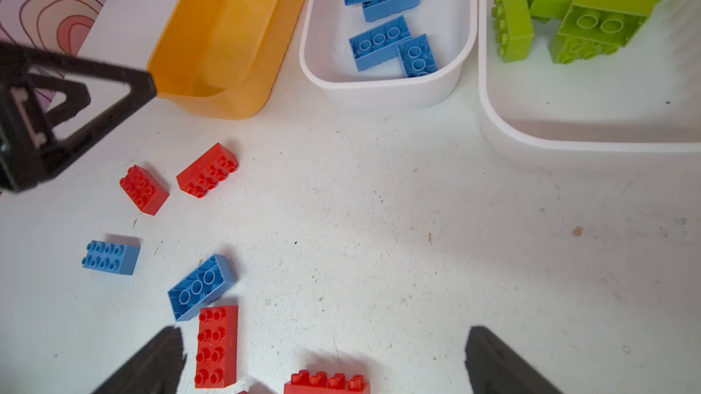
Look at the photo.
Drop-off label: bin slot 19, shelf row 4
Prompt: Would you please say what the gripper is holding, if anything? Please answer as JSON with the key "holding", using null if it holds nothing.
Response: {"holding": null}

Prompt: In this image, is the spot at (609,102) less than 130 millimetres from the tips of the fingers?
Response: no

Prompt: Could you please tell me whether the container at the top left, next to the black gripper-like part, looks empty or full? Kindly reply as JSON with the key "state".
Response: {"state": "empty"}

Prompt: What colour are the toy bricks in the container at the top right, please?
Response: Lime green

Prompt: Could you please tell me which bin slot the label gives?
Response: Bin slot 19

